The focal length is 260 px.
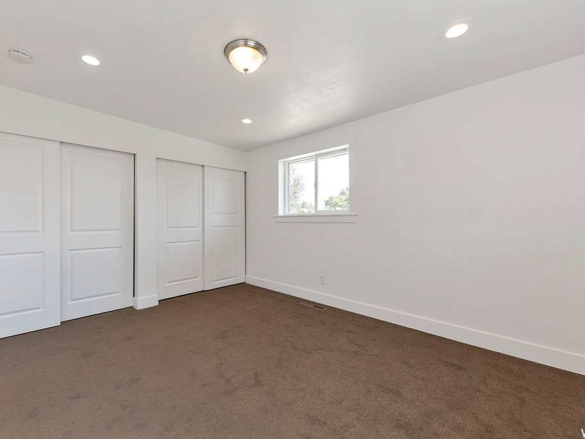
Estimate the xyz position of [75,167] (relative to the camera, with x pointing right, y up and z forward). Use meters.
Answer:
(-2.54, 0.61, 3.13)

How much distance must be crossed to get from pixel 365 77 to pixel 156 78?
1.89 metres

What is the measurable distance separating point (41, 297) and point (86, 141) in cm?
180

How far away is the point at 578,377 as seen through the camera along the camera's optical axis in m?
1.84

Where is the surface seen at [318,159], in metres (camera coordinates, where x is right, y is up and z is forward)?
(0.40, 0.90, 3.87)

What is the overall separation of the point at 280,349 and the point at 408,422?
1.17 metres

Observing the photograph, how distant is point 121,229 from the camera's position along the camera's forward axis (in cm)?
351

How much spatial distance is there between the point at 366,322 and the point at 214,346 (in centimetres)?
167

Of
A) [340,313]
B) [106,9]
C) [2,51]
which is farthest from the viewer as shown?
[340,313]

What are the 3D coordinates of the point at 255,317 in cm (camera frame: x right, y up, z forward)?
(-43, -118, 311)

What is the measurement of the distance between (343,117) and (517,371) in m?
2.97

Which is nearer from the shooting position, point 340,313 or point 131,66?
point 131,66

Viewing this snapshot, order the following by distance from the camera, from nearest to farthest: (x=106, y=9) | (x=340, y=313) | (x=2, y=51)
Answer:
(x=106, y=9) < (x=2, y=51) < (x=340, y=313)

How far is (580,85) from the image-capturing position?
194 centimetres

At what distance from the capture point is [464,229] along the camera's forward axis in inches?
96.8

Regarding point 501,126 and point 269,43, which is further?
point 501,126

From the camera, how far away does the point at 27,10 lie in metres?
1.66

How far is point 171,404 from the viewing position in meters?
1.66

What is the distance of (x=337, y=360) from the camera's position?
214cm

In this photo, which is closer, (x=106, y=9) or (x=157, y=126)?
(x=106, y=9)

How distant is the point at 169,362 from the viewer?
216 centimetres

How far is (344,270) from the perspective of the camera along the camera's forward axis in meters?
3.39

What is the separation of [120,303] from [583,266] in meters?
4.87
